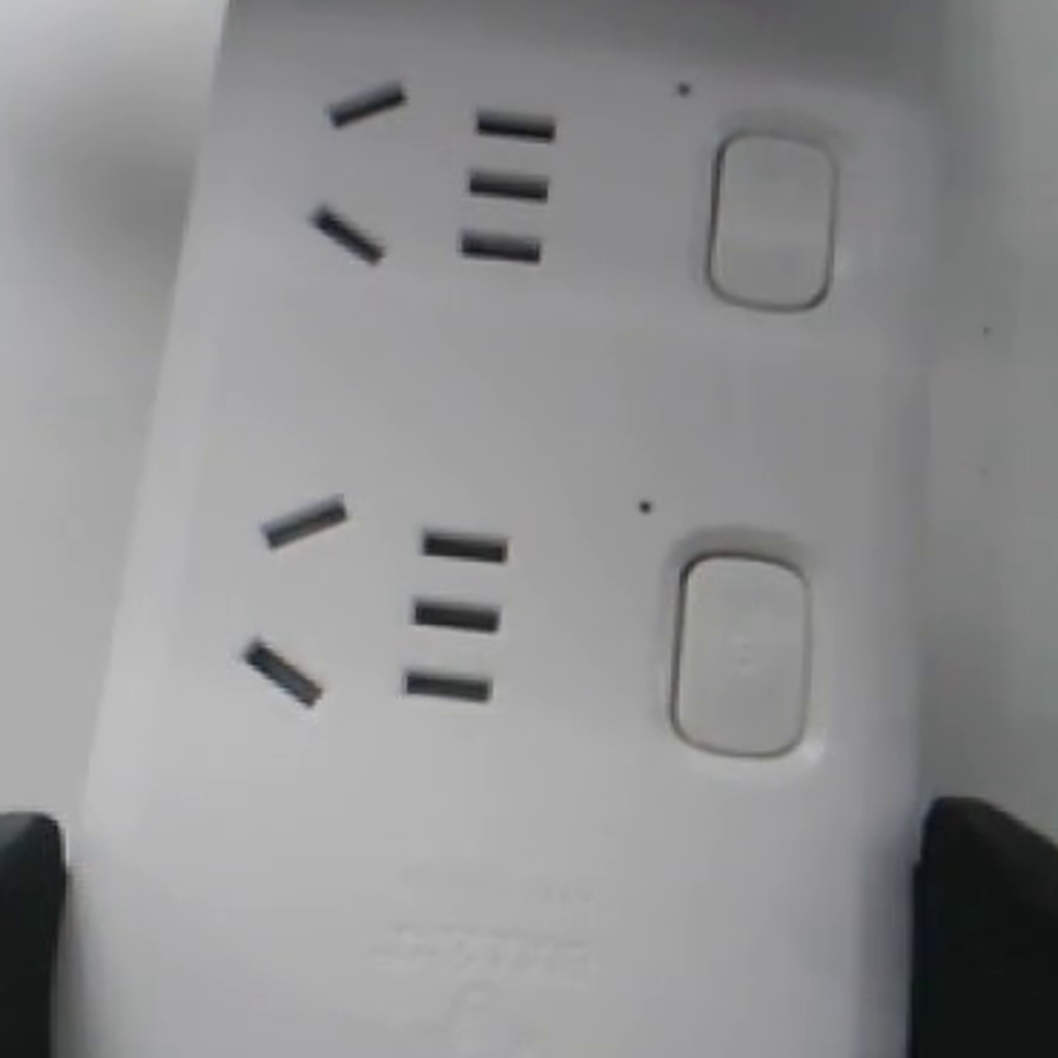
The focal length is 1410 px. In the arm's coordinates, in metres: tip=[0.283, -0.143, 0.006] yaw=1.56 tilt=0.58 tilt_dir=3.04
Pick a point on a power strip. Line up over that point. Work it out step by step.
Power strip: at (494, 847)
Spot straight below the gripper: (494, 966)
Error right in the image ≈ 0.000 m
Error up in the image ≈ 0.009 m
Image right, in the arm's axes = (cos(yaw), sin(yaw)) = (cos(1.56), sin(1.56)) = (0.011, 1.000)
Image up, in the arm's axes = (-sin(yaw), cos(yaw)) = (-1.000, 0.011)
Move = error right × image right + error up × image up = 0.000 × (0.011, 1.000) + 0.009 × (-1.000, 0.011) = (-0.009, 0.000) m
Target = tip + move = (0.283, -0.143) + (-0.009, 0.000) = (0.274, -0.143) m
Length of the move = √((-0.009)² + 0.000²) = 0.009 m
Already lined up (within 0.02 m)? 0.009 < 0.02, so yes
